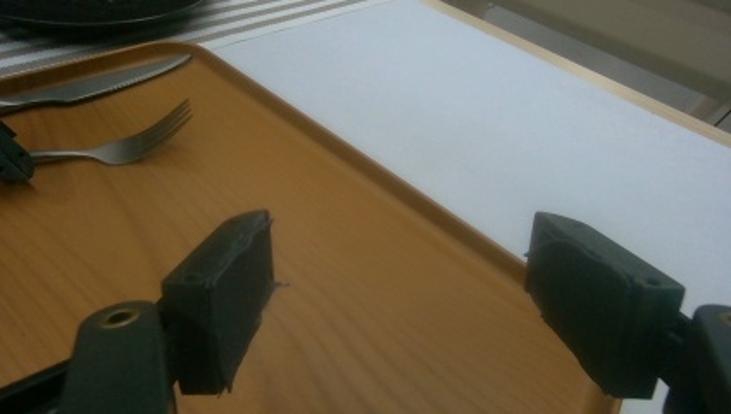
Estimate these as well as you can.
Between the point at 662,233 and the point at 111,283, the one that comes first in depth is the point at 111,283.
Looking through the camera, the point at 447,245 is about 8.6 inches away.
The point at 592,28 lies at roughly 54.1 inches from the camera.
